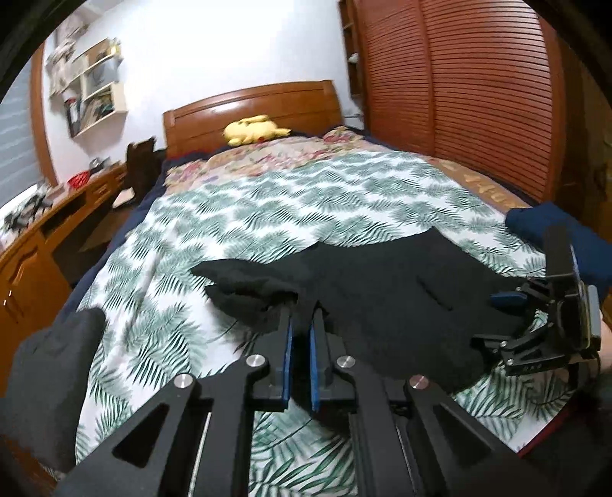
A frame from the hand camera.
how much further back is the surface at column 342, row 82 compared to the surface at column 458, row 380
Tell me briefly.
I'd say 1.475 m.
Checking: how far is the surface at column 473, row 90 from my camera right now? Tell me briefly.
Roughly 0.590 m from the viewpoint.
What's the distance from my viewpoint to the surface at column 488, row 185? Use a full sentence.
The camera is 0.563 m from the surface at column 488, row 185.
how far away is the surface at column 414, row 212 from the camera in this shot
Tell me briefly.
0.552 m or so.
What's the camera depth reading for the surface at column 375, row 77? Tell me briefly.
About 1.227 m from the camera.
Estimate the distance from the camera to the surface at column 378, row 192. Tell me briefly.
That's 0.683 m.
